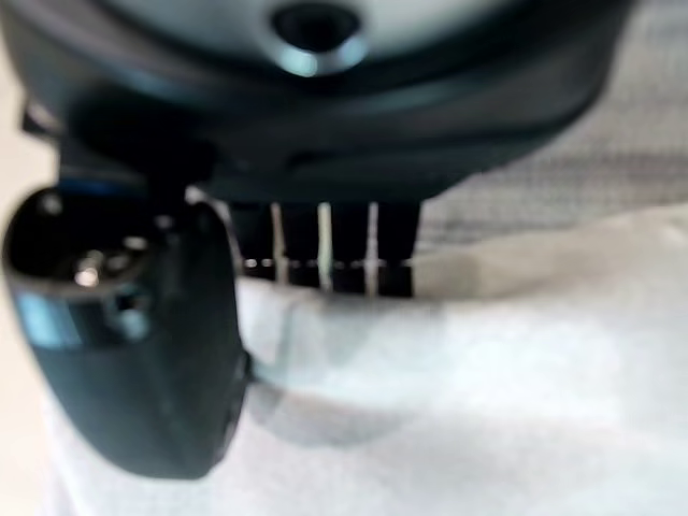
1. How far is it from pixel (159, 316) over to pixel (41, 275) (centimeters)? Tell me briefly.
Pixel (41, 275) lies at a distance from pixel (159, 316) of about 2.0 cm.
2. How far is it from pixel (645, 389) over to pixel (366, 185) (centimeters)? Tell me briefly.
Pixel (366, 185) lies at a distance from pixel (645, 389) of about 15.0 cm.
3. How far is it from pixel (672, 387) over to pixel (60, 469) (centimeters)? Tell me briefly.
Pixel (60, 469) lies at a distance from pixel (672, 387) of about 28.5 cm.
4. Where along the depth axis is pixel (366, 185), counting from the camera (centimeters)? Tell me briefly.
The camera is separated from pixel (366, 185) by 7.7 cm.
